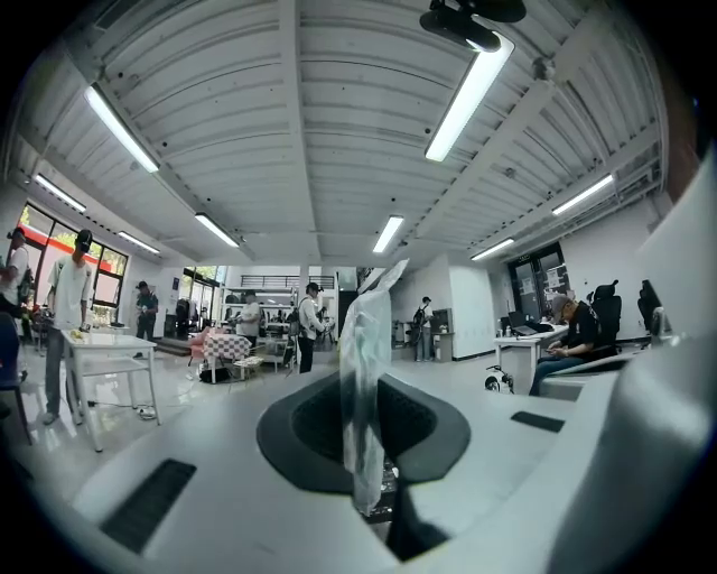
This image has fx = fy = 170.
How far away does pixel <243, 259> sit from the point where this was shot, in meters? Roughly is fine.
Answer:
About 4.3 meters
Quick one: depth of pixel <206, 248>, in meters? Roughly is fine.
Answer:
About 3.6 meters
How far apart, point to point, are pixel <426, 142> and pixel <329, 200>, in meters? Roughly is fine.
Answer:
About 1.6 meters
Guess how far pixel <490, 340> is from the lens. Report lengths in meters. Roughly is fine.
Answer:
About 3.8 meters
